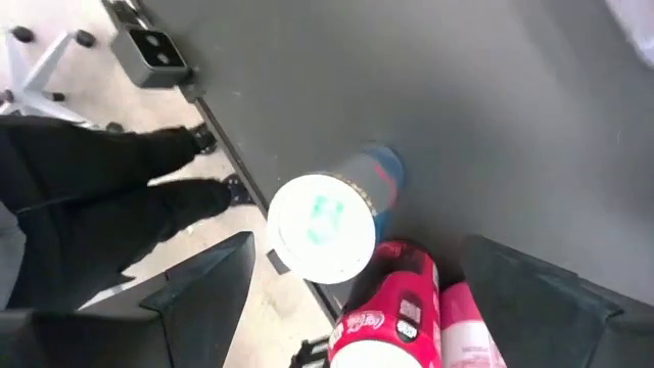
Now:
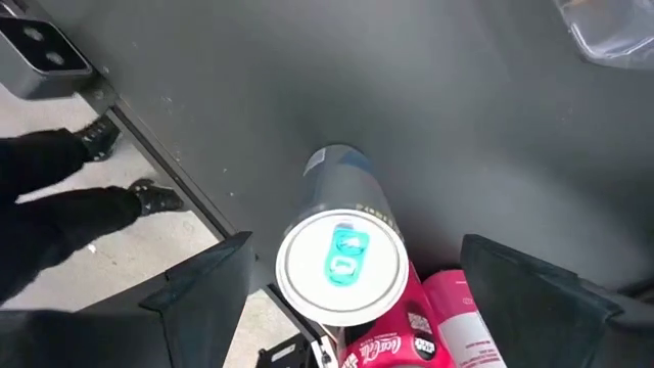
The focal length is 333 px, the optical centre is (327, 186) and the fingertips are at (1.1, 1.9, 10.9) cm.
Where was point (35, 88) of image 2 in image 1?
[146, 79]
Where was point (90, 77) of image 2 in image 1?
[186, 73]
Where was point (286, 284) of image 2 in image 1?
[277, 236]
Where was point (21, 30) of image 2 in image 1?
[145, 38]
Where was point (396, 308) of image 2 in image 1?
[391, 292]
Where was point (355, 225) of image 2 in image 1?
[334, 192]
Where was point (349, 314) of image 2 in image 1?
[326, 272]
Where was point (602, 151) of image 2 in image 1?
out of view
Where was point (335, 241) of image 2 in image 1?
[317, 203]
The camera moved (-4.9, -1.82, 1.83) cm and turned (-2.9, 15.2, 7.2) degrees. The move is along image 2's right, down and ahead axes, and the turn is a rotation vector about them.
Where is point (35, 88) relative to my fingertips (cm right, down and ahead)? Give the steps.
Same point in image 1: (146, 79)
Lens distortion: small
Without the rotation = (146, 79) rotated by (2.9, -15.2, -7.2) degrees = (-14, 69)
Shift in x = -14 - 35 = -49 px
Pixels from centre = -14 - 327 = -341 px
Depth = (focal length × move right - pixels from centre × move ahead) / shift = (333 × (-4.9) - (-341) × 1.83) / (-49) = (-1631.7 - (-624.03)) / (-49) = -1007.67 / (-49) = 20.6 cm
Right of the camera ≈ -18.4 cm
Down from the camera ≈ -6.2 cm
Offset = (right, down, depth) - fingertips = (-18.4, -6.2, 20.6) - (1.1, 1.9, 10.9) = (-19.5, -8.1, 9.7) cm
Between the fingers? no
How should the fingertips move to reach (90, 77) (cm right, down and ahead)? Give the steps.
Same point in image 1: (186, 73)
Lens distortion: small
Without the rotation = (186, 73) rotated by (2.9, -15.2, -7.2) degrees = (43, 60)
Shift in x = 43 - 90 = -47 px
Pixels from centre = 43 - 327 = -284 px
Depth = (focal length × move right - pixels from centre × move ahead) / shift = (333 × (-4.9) - (-284) × 1.83) / (-47) = (-1631.7 - (-519.72)) / (-47) = -1111.98 / (-47) = 23.7 cm
Right of the camera ≈ -17.2 cm
Down from the camera ≈ -7.9 cm
Offset = (right, down, depth) - fingertips = (-17.2, -7.9, 23.7) - (1.1, 1.9, 10.9) = (-18.3, -9.8, 12.8) cm
Between the fingers? no
